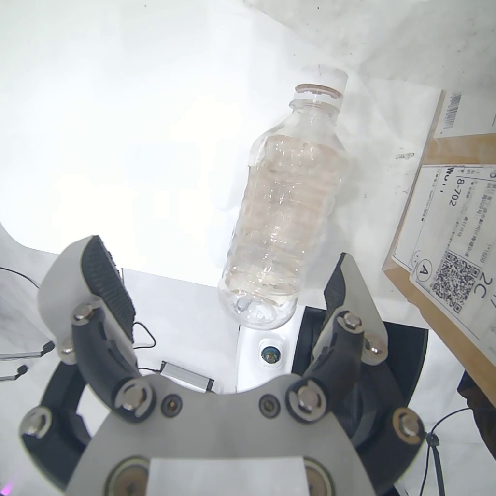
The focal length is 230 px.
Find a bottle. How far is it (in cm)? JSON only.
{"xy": [297, 163], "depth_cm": 13.9}
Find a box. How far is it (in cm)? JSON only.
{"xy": [464, 256], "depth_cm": 11.5}
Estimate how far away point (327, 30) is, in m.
0.153
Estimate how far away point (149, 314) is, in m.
1.105
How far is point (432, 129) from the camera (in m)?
0.158
